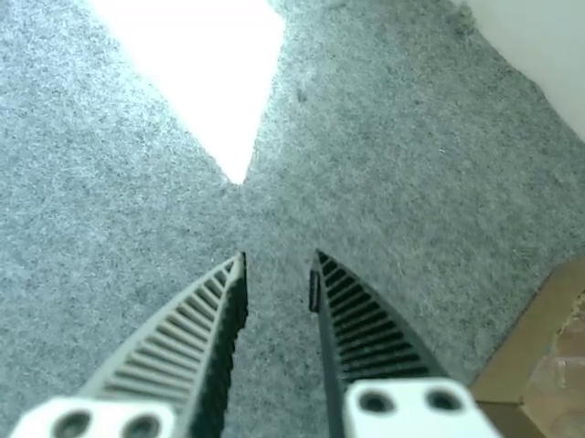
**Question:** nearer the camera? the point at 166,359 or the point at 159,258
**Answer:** The point at 166,359.

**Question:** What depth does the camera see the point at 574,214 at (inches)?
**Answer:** 14.0 inches.

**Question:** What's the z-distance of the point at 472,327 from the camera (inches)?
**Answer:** 11.4 inches.

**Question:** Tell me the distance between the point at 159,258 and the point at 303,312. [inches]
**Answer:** 3.6 inches.

